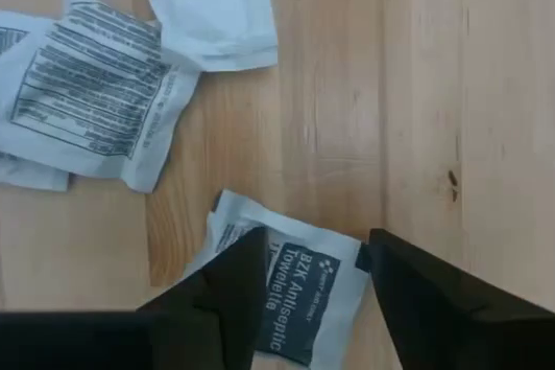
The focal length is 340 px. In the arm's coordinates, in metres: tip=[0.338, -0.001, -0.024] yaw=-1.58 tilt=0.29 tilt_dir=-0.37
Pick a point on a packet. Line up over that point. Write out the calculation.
Packet: at (291, 292)
Where the gripper would land: (318, 240)
Gap right in the picture ≈ -0.010 m
Gap up in the picture ≈ -0.011 m
Picture right, in the arm's axes = (cos(yaw), sin(yaw)) = (cos(-1.58), sin(-1.58)) = (-0.009, -1.000)
Picture up, in the arm's axes = (-sin(yaw), cos(yaw)) = (1.000, -0.009)
Move = gap right · picture right + gap up · picture up = -0.010 · (-0.009, -1.000) + (-0.011) · (1.000, -0.009) = (-0.011, 0.010) m
Goal = tip + move = (0.338, -0.001) + (-0.011, 0.010) = (0.327, 0.009) m
Length of the move = √((-0.011)² + 0.010²) = 0.015 m
Lined up before moving (within 0.02 m)? 0.015 < 0.02, so yes
